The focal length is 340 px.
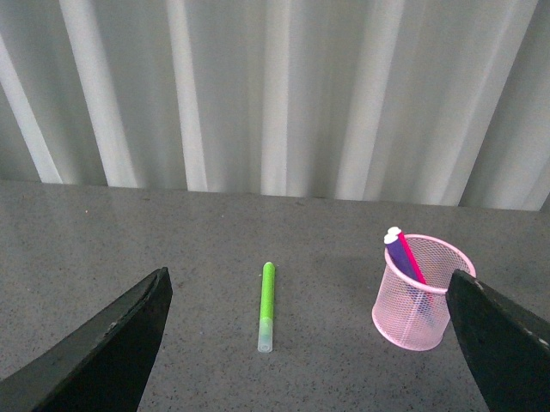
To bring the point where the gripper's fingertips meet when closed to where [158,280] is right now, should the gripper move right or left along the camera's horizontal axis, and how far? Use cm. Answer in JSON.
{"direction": "left", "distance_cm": 4.0}

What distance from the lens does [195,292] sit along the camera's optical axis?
0.44 meters

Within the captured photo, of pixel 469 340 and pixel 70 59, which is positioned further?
pixel 70 59

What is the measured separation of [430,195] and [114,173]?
1.995 ft

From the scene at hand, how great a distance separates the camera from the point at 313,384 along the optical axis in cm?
33.6

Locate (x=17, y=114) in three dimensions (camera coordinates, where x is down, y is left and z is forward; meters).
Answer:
(-0.166, 0.443, 0.583)

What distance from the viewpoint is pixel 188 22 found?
490 mm

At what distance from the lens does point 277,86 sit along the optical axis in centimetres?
54.8

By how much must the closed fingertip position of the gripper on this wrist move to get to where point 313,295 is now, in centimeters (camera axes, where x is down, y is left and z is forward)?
(8.7, -4.0, 33.8)

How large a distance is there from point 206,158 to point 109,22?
0.25 metres

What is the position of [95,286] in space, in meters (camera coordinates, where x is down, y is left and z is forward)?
(0.097, 0.232, 0.440)

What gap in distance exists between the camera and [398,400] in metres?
0.33

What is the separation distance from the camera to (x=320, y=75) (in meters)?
0.56

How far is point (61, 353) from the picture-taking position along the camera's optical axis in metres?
0.07

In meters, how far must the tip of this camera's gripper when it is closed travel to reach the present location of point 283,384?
0.28

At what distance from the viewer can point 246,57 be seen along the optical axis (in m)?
0.57

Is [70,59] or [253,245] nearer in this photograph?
[253,245]

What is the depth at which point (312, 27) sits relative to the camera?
50.7 cm

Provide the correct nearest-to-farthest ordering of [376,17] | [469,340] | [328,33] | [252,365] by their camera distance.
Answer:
[469,340], [252,365], [376,17], [328,33]

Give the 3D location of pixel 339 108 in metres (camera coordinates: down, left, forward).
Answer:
(-0.182, -0.113, 0.607)

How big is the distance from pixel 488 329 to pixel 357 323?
0.34 meters

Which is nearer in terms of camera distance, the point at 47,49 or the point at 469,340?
the point at 469,340

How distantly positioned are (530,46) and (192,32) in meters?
0.53

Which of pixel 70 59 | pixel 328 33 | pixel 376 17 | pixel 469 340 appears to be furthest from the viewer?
pixel 70 59

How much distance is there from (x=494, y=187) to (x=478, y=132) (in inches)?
5.76

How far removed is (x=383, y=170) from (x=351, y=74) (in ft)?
0.61

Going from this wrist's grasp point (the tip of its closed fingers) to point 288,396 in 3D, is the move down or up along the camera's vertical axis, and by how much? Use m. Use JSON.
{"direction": "down", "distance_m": 0.156}
